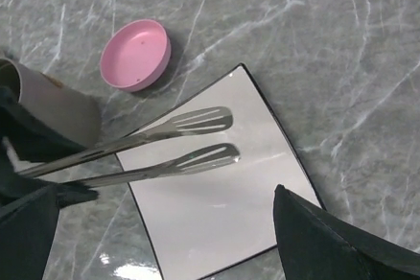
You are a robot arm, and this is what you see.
* **side offset the grey tub located at <50, 101> (cm; use signs: + is right):** -16.0
* **axial distance tip to the grey tub located at <50, 101> (cm):** 27.3
